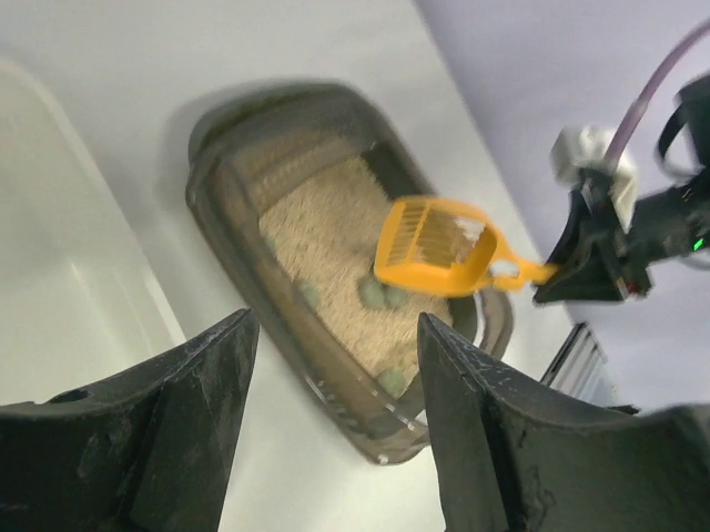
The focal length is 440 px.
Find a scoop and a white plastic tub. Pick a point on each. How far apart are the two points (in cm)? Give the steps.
Scoop: pixel (442, 248), depth: about 42.7 cm
White plastic tub: pixel (84, 309), depth: about 33.7 cm
Gap in the image plane: about 30.1 cm
Depth gap = 42.7 - 33.7 = 9.0 cm
Total distance = sqrt(gap in the image plane^2 + depth gap^2) = sqrt(30.1^2 + 9.0^2) = 31.4 cm
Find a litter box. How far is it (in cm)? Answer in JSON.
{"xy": [270, 141], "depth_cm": 38.6}
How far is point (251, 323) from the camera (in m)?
0.139
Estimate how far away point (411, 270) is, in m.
0.431
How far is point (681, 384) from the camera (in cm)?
77.0
